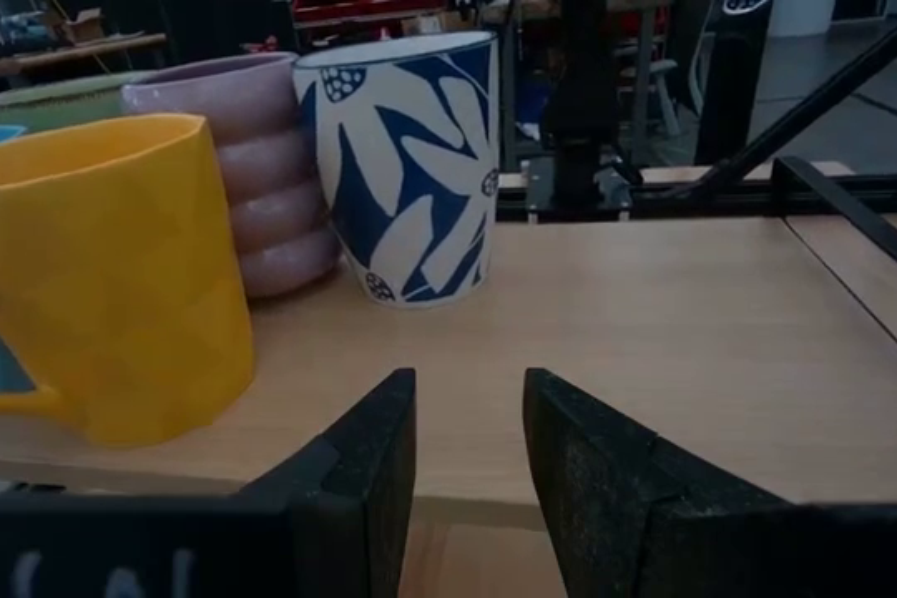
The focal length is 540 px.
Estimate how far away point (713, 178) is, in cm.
61.1
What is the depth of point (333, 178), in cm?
22.3
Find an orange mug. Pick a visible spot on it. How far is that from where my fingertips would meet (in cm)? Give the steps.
Where the fingertips would meet: pixel (479, 397), depth ≈ 11.0 cm
Orange mug: pixel (95, 273), depth ≈ 15.4 cm
Ahead = object depth - fingertip depth = 15.4 - 11.0 = 4.4 cm
Right of the fingertips ≈ -10.7 cm
Down from the fingertips ≈ -2.8 cm
Straight-line distance = √(ahead² + right² + down²) = √(4.4² + (-10.7)² + (-2.8)²) = 11.9 cm
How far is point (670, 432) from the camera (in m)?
0.160
